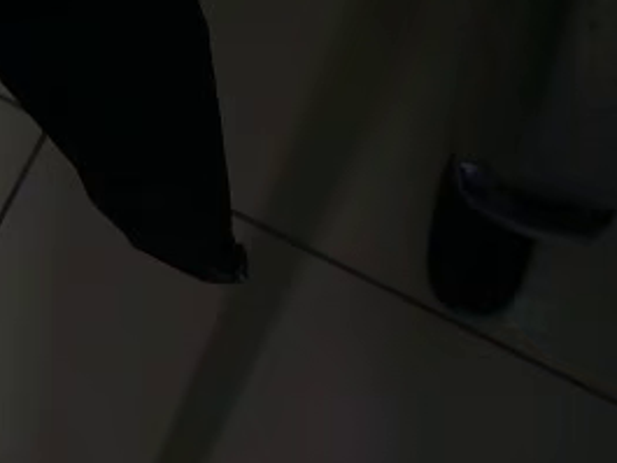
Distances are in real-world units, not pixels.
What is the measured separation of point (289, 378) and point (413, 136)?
0.190 m

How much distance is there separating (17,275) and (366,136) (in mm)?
264

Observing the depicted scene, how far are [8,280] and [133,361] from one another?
10.6 cm

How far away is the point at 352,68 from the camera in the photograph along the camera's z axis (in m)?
0.677

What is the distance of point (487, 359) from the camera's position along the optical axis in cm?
63.8

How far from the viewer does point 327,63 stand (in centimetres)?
67.9

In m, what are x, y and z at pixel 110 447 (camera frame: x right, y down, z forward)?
(-0.138, 0.152, 0.661)

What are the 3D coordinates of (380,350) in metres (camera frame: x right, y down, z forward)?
(0.050, 0.083, 0.648)

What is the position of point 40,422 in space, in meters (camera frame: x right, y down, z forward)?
(-0.186, 0.135, 0.670)

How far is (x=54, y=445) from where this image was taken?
2.184 feet

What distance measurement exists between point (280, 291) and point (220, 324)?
0.158ft

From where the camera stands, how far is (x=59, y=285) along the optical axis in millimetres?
685

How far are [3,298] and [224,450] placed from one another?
0.618 ft

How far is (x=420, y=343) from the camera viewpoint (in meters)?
0.646

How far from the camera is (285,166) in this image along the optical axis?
2.209 feet

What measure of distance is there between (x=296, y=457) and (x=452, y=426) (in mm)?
111

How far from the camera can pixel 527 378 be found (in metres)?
0.633

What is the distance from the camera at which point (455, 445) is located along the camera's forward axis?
632 millimetres
